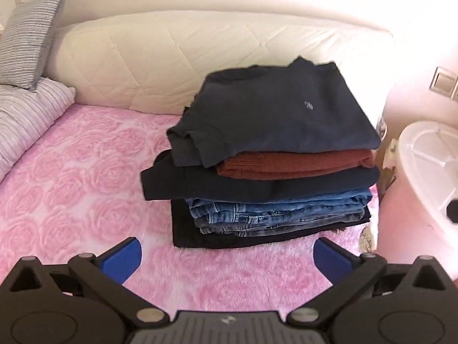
Compare the depth of the white quilted headboard and the rust-red sweater. Which is farther?
Answer: white quilted headboard
How wide do my fingers need to spread to hold the rust-red sweater? Give it in mm. Just the number.
Answer: 33
At what distance from the camera does the striped pillow appear? Give it in mm. Just the number.
Answer: 623
